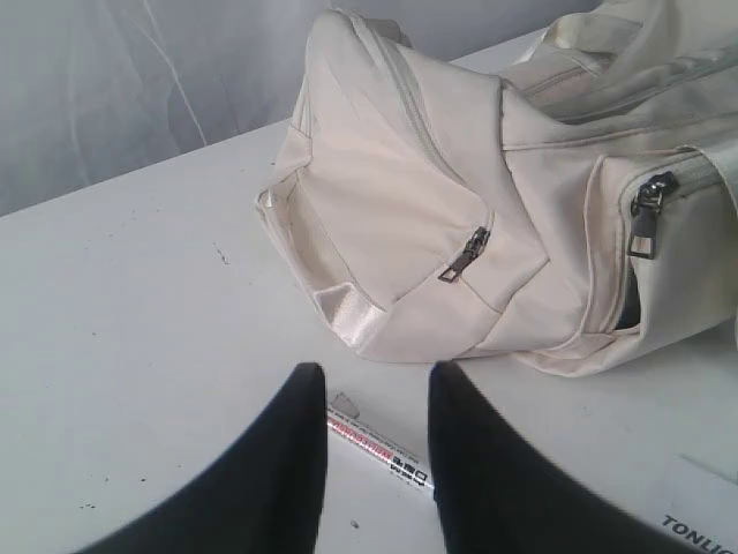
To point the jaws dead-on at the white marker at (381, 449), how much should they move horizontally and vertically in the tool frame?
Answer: right by 0.2 inches and down by 4.9 inches
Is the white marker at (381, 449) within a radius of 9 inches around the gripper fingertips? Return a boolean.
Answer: true
